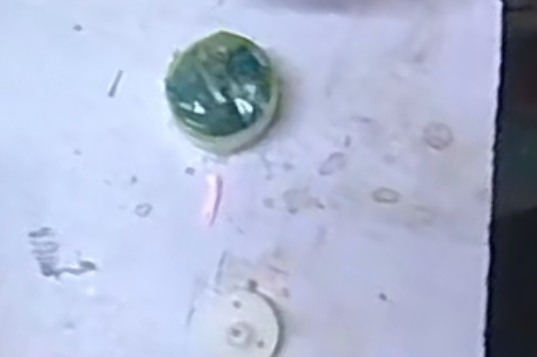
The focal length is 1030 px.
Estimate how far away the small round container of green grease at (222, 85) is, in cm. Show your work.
Edges: (222, 29), (222, 155)
Real size ≈ 3.8 cm
Size in the image = 155 − 29 = 126 px
Distance = focal length × real size ÷ size in the image = 1030 × 3.8 ÷ 126 = 31.1 cm
